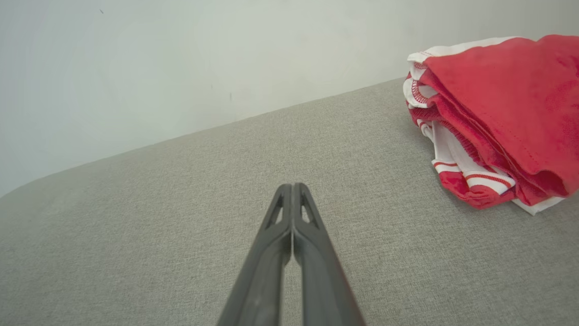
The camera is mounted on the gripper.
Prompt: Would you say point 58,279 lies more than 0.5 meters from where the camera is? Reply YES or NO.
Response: NO

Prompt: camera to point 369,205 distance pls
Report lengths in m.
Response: 0.214 meters

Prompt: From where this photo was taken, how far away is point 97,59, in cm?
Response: 57.1 centimeters

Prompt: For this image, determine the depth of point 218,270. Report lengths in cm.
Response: 20.7 centimeters

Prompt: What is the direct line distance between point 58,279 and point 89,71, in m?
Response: 0.528 meters

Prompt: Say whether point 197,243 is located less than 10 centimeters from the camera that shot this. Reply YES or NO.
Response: NO

